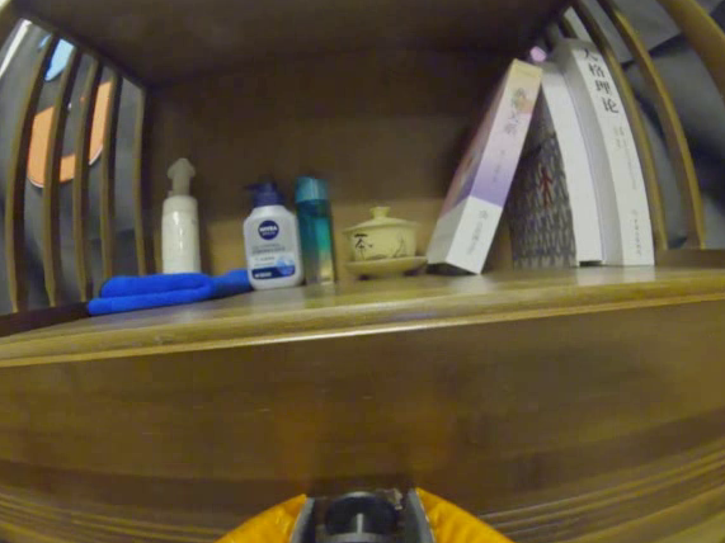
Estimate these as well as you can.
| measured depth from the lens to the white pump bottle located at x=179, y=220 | 43 cm |
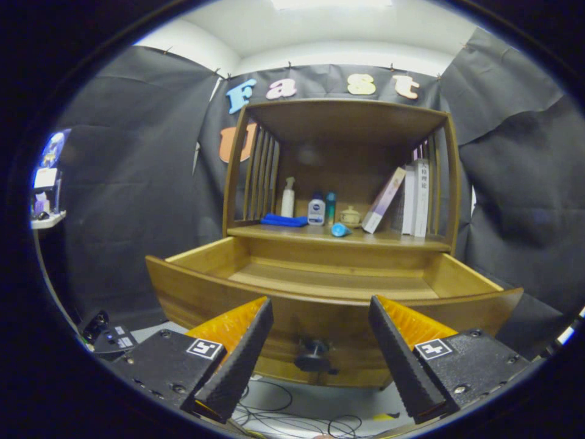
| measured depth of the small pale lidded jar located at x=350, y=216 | 62 cm |
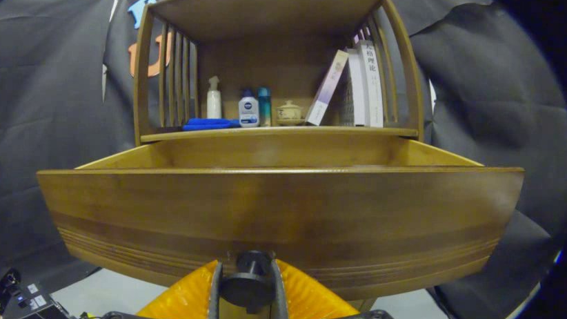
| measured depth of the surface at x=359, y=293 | 15 cm |
